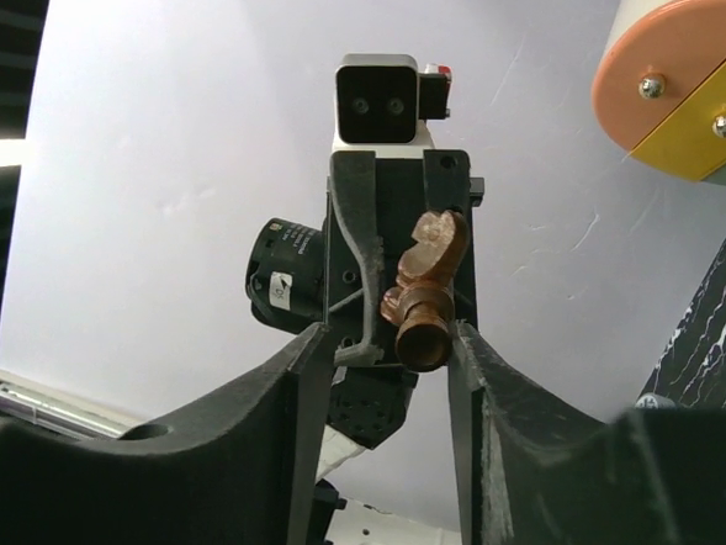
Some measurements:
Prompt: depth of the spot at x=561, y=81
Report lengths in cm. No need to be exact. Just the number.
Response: 65

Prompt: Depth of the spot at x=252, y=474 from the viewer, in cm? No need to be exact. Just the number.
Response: 8

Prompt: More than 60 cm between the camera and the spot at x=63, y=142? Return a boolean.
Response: True

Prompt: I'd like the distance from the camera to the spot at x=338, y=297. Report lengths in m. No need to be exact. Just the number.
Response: 0.24

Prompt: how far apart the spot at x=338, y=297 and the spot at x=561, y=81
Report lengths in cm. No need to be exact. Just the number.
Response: 55

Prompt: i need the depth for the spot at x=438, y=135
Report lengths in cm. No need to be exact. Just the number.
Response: 70

